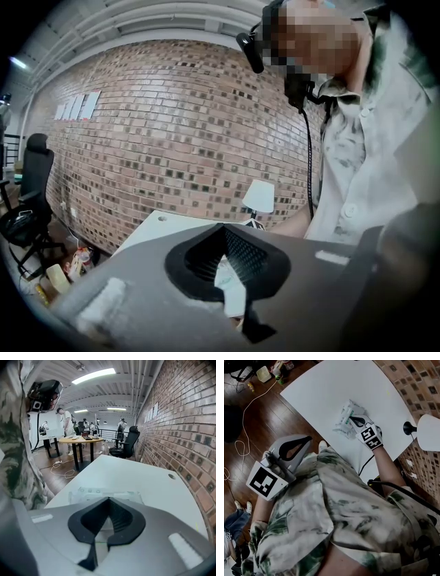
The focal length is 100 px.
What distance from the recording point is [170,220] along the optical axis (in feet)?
1.890

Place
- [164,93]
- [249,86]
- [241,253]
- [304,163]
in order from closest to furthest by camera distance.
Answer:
[241,253]
[164,93]
[249,86]
[304,163]

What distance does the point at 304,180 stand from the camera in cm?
86.4

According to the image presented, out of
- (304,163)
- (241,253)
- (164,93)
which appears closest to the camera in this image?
(241,253)

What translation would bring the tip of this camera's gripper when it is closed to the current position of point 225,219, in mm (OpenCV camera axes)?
(21, 283, 628)

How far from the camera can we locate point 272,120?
2.460ft

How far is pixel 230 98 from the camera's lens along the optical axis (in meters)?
0.675

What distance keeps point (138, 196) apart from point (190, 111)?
0.692m

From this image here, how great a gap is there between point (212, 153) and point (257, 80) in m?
0.785

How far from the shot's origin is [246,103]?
700 mm

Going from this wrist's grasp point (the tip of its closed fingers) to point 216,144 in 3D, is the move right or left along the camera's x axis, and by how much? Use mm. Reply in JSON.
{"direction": "left", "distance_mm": 37}

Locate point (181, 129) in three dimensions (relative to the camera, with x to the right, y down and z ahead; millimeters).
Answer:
(-266, -306, 633)

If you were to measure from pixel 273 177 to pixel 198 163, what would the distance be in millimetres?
593

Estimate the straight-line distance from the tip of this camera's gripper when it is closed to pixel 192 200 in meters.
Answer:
0.621

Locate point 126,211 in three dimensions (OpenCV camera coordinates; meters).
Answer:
(-0.711, 0.277, 0.599)

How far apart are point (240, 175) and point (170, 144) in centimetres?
52.4

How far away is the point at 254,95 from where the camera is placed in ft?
2.323

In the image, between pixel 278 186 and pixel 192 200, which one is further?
pixel 278 186

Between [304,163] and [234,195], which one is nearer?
[234,195]

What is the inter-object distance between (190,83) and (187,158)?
0.577m

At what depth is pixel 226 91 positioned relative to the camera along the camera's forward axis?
2.179 feet

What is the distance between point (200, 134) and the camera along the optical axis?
659 millimetres

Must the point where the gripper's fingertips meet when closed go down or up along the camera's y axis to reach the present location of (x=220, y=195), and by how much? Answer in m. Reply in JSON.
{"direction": "down", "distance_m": 0.093}

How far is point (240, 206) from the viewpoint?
29.56 inches

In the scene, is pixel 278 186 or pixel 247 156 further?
pixel 278 186

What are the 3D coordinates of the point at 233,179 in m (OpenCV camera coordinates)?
(0.086, 0.035, 0.724)

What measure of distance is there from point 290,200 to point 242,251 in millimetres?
1006
